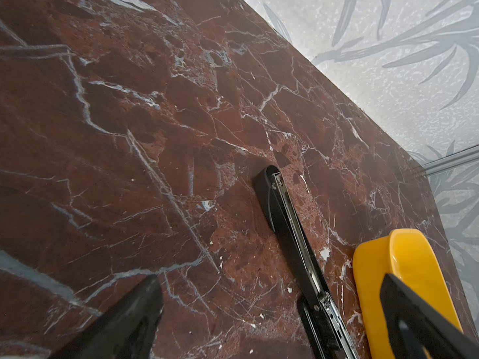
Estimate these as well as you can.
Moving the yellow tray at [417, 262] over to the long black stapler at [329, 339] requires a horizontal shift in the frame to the left.
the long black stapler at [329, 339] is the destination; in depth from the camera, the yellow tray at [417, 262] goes closer
